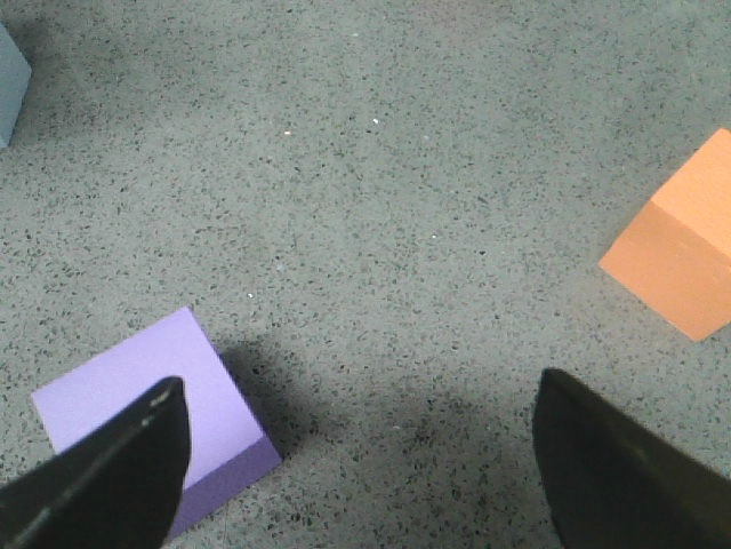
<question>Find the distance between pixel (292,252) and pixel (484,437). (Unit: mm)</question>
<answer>I'd say 131 mm.</answer>
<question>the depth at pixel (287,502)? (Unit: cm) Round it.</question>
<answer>Looks like 24 cm.</answer>
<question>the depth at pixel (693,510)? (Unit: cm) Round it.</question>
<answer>7 cm.</answer>
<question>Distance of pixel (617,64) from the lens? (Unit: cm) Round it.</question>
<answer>I'd say 36 cm.</answer>
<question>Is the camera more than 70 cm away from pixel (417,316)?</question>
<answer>nope</answer>
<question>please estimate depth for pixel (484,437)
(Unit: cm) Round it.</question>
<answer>Roughly 25 cm from the viewpoint.</answer>
